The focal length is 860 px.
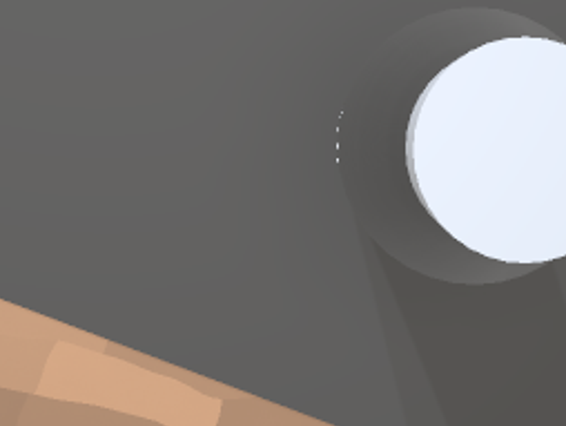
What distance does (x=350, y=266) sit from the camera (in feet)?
0.82

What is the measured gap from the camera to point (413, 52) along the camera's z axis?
0.14 metres

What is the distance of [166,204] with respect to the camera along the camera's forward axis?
0.25 metres

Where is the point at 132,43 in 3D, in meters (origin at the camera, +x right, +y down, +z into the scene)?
(-0.043, -0.048, 0.248)

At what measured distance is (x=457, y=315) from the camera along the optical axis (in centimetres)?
25.0

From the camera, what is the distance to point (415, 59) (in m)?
0.14

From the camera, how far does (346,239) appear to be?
0.25 m

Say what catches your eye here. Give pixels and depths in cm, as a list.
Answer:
- bottle (482, 146): 11.1 cm

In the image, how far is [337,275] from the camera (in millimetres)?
251

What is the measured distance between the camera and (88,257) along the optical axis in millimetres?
255

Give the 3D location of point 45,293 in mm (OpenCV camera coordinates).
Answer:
(-66, 22, 257)
